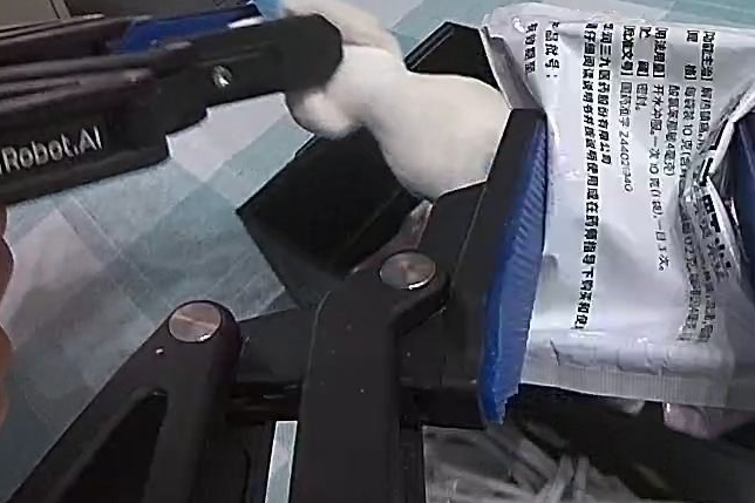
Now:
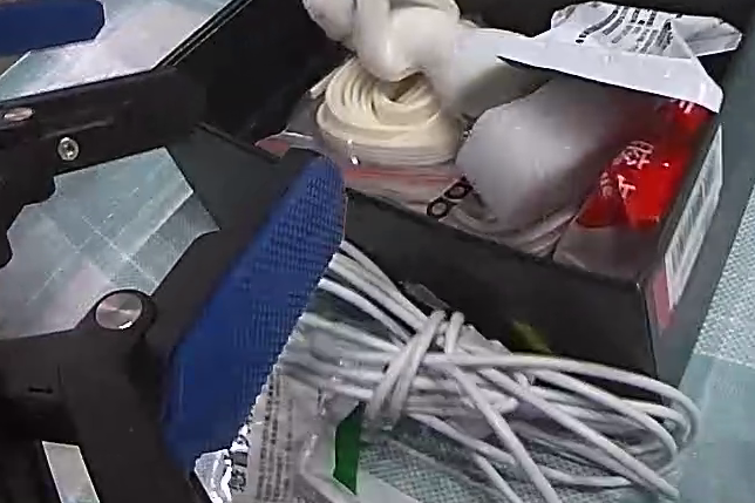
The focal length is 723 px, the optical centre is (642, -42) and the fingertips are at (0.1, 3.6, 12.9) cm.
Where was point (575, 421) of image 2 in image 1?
out of view
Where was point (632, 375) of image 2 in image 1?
out of view
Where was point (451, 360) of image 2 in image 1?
out of view
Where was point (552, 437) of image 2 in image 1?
out of view
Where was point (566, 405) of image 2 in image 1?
out of view
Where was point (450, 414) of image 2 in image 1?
out of view
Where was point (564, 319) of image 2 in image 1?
[683, 467]
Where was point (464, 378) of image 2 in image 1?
out of view
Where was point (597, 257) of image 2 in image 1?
[715, 411]
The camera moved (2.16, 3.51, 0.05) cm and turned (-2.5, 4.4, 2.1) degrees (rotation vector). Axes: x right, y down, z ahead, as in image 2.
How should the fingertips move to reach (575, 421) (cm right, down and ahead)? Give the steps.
In image 1: out of view, so can't triangulate
Estimated depth ≈ 13.2 cm
Right of the camera ≈ -1.5 cm
Down from the camera ≈ 10.0 cm
From the fingertips = (right, down, depth) − fingertips = (-1.5, 10.0, 13.2) − (0.1, 3.6, 12.9) = (-1.6, 6.4, 0.3) cm
Between the fingers? no
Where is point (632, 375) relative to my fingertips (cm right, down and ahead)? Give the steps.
In image 1: out of view, so can't triangulate
Estimated depth ≈ 14.4 cm
Right of the camera ≈ -0.2 cm
Down from the camera ≈ 9.4 cm
From the fingertips = (right, down, depth) − fingertips = (-0.2, 9.4, 14.4) − (0.1, 3.6, 12.9) = (-0.3, 5.8, 1.5) cm
Between the fingers? no
